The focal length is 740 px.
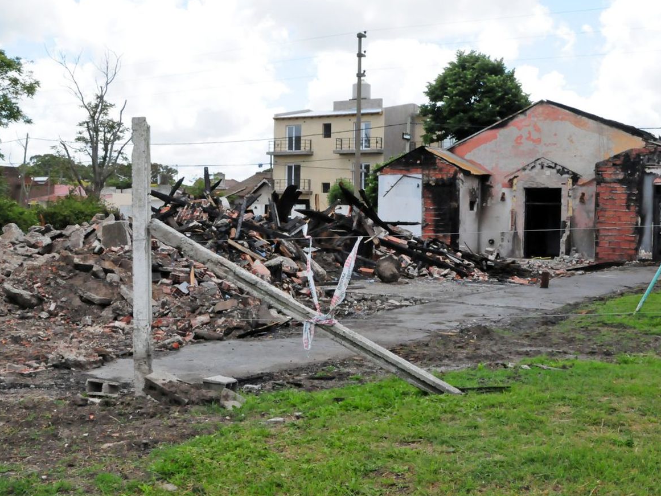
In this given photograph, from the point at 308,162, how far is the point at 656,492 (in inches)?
2264

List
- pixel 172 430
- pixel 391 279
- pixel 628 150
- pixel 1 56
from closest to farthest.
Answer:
pixel 172 430, pixel 391 279, pixel 628 150, pixel 1 56

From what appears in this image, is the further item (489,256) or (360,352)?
(489,256)

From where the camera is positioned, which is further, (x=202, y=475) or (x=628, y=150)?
(x=628, y=150)

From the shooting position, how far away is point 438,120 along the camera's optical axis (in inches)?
1804

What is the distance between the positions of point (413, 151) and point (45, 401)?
22874 millimetres

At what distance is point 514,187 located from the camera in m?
27.4

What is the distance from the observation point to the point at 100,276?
11.9m

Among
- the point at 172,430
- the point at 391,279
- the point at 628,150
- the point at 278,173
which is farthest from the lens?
the point at 278,173

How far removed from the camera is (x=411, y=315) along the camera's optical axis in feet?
40.5

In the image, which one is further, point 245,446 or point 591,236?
point 591,236

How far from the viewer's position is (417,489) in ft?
13.6

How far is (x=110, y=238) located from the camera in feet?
46.4

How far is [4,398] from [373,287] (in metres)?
10.5

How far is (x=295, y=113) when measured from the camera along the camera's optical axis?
203 ft

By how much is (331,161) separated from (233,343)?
5086 cm

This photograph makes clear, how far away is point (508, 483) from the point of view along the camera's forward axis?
4212mm

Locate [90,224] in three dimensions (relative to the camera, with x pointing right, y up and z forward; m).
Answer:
(-5.25, 0.51, 16.18)

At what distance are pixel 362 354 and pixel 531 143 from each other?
2330 cm

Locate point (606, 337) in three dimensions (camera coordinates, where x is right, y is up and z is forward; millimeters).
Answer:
(3691, -1204, 9825)

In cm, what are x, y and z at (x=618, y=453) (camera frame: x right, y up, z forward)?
(181, -129, 463)

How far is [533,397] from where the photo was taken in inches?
240

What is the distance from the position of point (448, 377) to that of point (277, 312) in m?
4.47
